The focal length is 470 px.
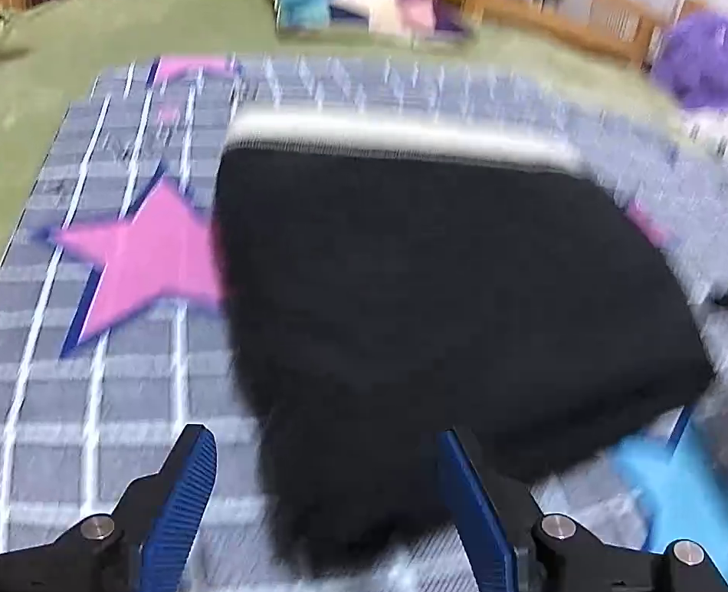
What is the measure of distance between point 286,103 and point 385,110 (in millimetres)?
114

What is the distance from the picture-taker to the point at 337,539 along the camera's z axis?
0.495ft

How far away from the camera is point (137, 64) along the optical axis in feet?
1.605

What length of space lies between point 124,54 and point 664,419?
0.744 metres

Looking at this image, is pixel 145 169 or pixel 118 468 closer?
pixel 118 468

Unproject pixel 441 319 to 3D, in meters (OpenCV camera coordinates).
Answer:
(0.039, 0.012, 0.234)

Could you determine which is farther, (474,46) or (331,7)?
(474,46)

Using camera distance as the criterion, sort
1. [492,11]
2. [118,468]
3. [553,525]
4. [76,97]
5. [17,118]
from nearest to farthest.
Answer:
[553,525], [118,468], [17,118], [76,97], [492,11]

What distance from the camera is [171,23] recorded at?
0.680m

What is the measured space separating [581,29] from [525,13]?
220 millimetres

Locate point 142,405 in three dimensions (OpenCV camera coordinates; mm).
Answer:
(-104, 51, 202)

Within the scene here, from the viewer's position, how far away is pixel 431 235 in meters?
0.276

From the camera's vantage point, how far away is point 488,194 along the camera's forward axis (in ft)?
1.050

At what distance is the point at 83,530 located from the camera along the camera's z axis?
65 millimetres

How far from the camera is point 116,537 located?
0.065 meters

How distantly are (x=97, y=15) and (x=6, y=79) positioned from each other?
319mm

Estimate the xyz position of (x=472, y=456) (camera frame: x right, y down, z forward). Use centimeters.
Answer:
(2.4, 3.5, 9.8)

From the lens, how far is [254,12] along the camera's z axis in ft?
2.480

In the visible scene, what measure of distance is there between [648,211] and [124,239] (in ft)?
1.831

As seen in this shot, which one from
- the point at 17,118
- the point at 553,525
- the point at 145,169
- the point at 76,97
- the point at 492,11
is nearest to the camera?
the point at 553,525

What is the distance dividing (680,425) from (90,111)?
0.560m

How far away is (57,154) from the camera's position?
32.8 centimetres

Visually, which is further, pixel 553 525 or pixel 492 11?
pixel 492 11
